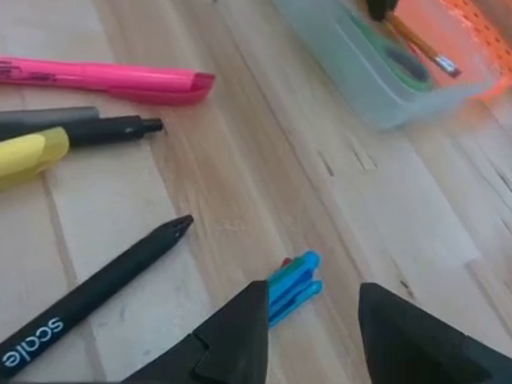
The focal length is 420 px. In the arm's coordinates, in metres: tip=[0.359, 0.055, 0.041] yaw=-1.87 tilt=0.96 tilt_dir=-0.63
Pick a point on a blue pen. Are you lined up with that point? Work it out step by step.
Blue pen: at (294, 286)
Where the gripper would land if it went straight down: (232, 351)
Error right in the picture: about 0.022 m
Error up in the picture: about 0.027 m
Picture right, in the arm's axes = (cos(yaw), sin(yaw)) = (cos(-1.87), sin(-1.87)) = (-0.295, -0.956)
Picture up, in the arm's axes = (-sin(yaw), cos(yaw)) = (0.956, -0.295)
Move = error right * picture right + error up * picture up = 0.022 * (-0.295, -0.956) + 0.027 * (0.956, -0.295) = (0.019, -0.029) m
Goal = tip + move = (0.359, 0.055) + (0.019, -0.029) = (0.378, 0.026) m
Distance to move = sqrt(0.019^2 + (-0.029)^2) = 0.035 m
Lined up (within 0.02 m)? 0.035 >= 0.02, so no
